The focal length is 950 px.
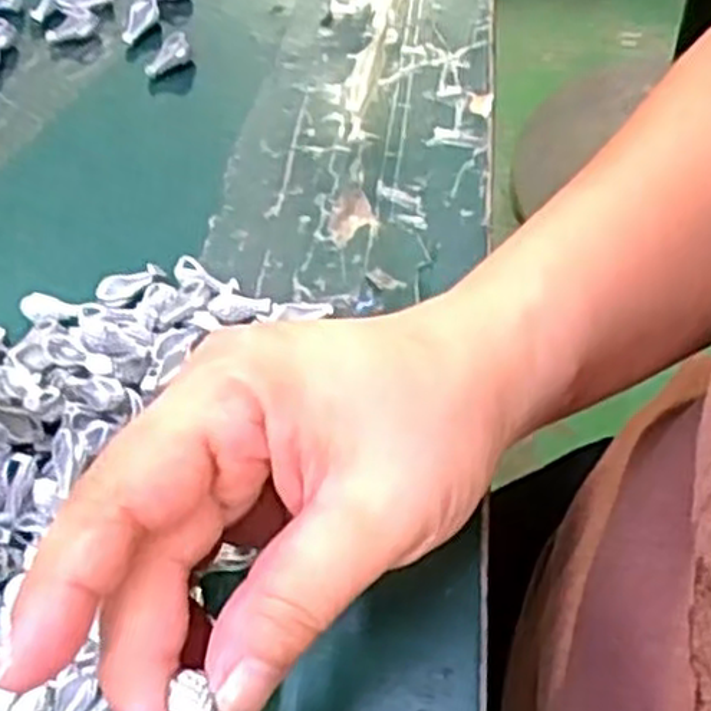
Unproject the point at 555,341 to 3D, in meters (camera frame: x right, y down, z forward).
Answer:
(0.052, -0.004, 0.243)

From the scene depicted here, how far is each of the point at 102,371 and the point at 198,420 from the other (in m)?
0.104

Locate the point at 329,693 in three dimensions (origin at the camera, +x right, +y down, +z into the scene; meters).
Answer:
(-0.007, 0.091, 0.264)

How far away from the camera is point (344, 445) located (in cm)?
21.0

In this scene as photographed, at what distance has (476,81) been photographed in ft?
1.158

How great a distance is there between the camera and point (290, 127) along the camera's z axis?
0.354 meters

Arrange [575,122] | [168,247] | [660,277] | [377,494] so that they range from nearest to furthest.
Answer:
[377,494] < [660,277] < [168,247] < [575,122]

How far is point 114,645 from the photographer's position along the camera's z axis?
208 mm

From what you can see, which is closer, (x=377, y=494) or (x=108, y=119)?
(x=377, y=494)

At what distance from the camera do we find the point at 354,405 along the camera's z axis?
0.211 m

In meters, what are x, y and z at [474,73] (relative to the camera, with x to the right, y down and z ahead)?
(0.045, -0.106, 0.354)

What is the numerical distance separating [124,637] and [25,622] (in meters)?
0.023

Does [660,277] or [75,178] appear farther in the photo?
[75,178]

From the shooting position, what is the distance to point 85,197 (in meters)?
0.353

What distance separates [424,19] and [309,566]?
239 mm

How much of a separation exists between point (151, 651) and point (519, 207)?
3.331ft

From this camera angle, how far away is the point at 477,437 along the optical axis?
222 millimetres

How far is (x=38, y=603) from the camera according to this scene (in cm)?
19.2

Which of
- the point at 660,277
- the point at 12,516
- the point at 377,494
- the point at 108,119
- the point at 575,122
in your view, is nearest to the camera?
the point at 377,494

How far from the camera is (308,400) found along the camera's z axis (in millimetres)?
210

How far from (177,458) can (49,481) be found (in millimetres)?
101

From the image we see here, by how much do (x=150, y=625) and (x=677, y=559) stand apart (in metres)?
0.143

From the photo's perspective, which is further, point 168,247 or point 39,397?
point 168,247
